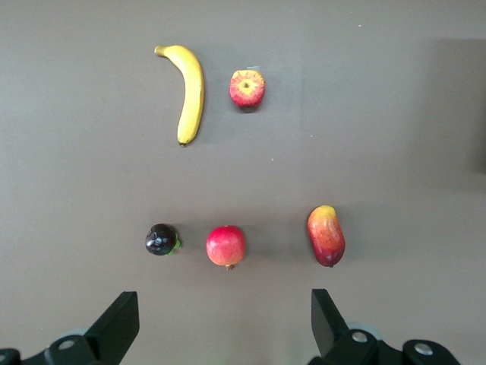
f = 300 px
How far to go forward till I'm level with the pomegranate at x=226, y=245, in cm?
Approximately 38.3 centimetres.
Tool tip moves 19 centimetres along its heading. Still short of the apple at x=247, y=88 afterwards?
yes
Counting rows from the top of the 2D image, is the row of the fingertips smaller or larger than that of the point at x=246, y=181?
The row number is larger for the fingertips.
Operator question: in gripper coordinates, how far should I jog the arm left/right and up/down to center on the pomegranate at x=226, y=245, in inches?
The sideways and vertical offset from the gripper's axis to the pomegranate at x=226, y=245 is 1.0 inches to the left and 3.3 inches down.
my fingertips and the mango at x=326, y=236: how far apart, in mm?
425 millimetres in a straight line.
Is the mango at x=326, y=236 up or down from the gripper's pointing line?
To aim directly at the mango at x=326, y=236, the end effector must shift, in its own frame, down.
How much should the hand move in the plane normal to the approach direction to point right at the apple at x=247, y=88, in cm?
The in-plane displacement from the gripper axis to the apple at x=247, y=88 amounts to 1.4 centimetres to the right and 20.0 centimetres up.
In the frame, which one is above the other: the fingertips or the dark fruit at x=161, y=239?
In the frame, the dark fruit at x=161, y=239 is above the fingertips.
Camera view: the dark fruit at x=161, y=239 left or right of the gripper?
From what I can see, left.
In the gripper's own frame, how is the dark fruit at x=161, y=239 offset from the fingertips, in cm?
In gripper coordinates, the offset from the fingertips to the dark fruit at x=161, y=239 is 15.3 centimetres to the left, 7.7 centimetres down and 39.8 centimetres forward.
